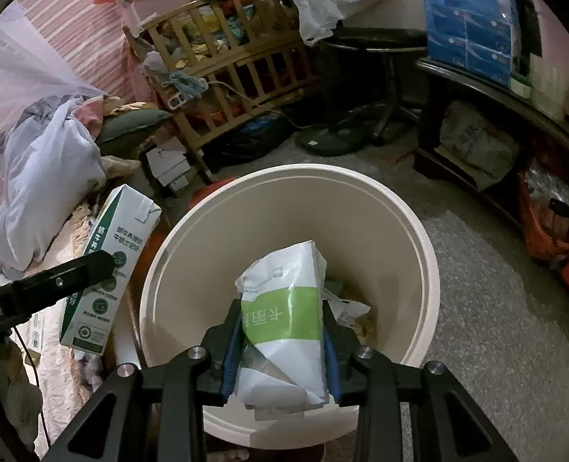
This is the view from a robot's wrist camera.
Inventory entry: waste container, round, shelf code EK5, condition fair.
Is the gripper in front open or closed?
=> It is closed around a crumpled pack.
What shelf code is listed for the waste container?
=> EK5
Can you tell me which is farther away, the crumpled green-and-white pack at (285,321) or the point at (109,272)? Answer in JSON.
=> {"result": "point at (109,272)"}
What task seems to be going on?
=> Putting items into a bin, or taking them out.
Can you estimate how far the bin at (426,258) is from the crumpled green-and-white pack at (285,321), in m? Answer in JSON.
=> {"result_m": 0.126}
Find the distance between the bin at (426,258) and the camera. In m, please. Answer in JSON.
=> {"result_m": 0.156}
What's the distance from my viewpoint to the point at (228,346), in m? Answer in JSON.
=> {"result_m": 0.080}
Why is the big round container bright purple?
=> It isn't purple; it's off-white.
